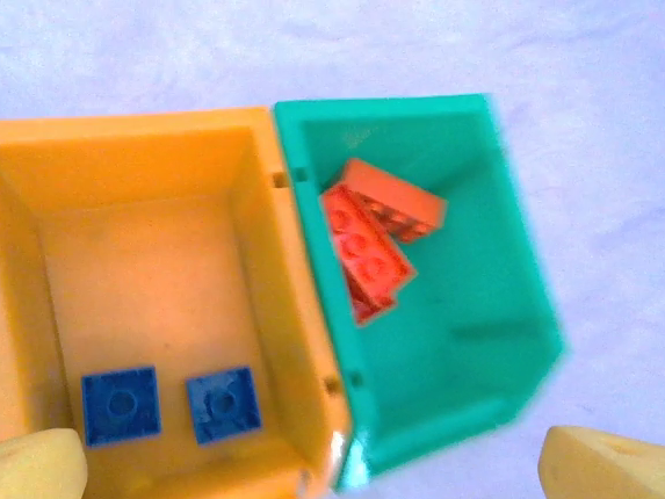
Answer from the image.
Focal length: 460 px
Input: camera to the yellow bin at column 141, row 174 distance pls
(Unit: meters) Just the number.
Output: 0.209
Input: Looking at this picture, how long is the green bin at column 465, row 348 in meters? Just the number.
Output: 0.177
